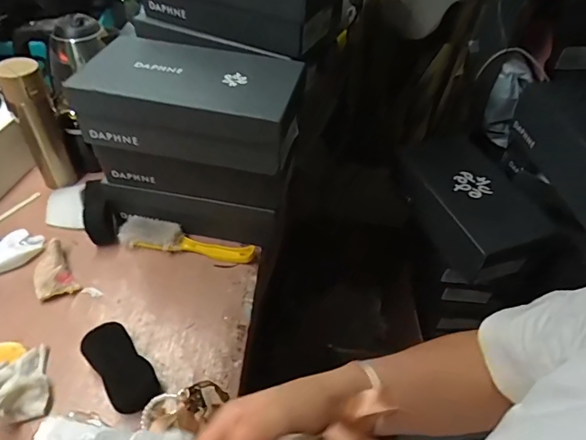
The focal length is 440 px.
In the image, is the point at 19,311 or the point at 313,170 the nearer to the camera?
the point at 19,311

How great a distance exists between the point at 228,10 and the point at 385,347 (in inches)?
40.29

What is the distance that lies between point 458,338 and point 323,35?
1.688 ft

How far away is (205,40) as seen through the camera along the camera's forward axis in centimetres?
71.5

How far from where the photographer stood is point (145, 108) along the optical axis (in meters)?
0.581

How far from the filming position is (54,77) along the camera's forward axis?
0.887m

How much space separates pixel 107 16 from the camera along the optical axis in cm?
108.3

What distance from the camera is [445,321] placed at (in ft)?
3.345

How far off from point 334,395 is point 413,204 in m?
0.645

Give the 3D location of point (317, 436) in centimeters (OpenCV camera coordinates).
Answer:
(1.6, 14.6, 29.7)

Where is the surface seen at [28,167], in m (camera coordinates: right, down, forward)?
(-0.492, -0.098, 0.820)

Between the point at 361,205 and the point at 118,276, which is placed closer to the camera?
the point at 118,276

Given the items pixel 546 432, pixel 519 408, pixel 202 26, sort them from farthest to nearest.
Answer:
pixel 202 26
pixel 519 408
pixel 546 432

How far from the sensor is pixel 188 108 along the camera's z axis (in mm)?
571

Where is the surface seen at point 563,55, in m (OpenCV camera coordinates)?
(0.587, -0.357, 0.957)

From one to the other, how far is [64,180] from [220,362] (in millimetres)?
495

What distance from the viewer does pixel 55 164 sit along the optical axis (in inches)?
32.37

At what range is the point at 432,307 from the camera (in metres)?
0.996

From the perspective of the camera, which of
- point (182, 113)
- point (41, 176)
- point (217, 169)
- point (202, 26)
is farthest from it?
point (41, 176)

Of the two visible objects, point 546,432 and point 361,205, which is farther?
point 361,205

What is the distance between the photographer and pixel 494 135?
1033mm

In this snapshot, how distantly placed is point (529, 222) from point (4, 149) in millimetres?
914

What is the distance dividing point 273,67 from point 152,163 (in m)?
0.228
